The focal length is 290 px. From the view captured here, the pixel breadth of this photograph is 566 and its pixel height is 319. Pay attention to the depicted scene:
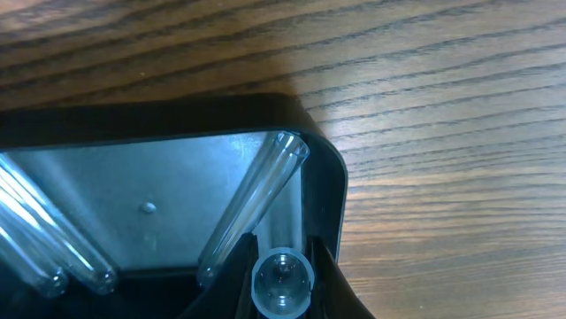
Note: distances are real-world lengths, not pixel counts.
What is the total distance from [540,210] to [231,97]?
193 mm

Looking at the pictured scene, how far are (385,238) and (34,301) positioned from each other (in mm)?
208

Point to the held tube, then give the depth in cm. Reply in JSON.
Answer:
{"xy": [283, 283], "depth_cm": 7.2}

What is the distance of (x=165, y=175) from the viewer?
13.7 cm

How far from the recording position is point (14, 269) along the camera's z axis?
0.157 m

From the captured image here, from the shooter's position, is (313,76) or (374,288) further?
(374,288)

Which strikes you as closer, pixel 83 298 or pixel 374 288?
pixel 83 298

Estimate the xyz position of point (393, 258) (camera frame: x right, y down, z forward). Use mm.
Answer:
(74, 63, 191)

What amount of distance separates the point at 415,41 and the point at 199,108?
0.284ft

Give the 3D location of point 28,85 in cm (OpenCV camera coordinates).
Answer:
(-9.7, -2.9, 11.0)

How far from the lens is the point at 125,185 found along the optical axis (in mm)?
138

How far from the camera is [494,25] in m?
0.110

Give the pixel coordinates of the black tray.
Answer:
(324,191)

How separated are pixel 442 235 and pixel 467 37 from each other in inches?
4.70

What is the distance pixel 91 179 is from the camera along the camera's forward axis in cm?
13.5

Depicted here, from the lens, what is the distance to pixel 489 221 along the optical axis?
17.5 centimetres

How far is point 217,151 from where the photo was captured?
13.1cm

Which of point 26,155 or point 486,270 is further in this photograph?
point 486,270

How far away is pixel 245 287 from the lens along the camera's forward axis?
2.59 inches
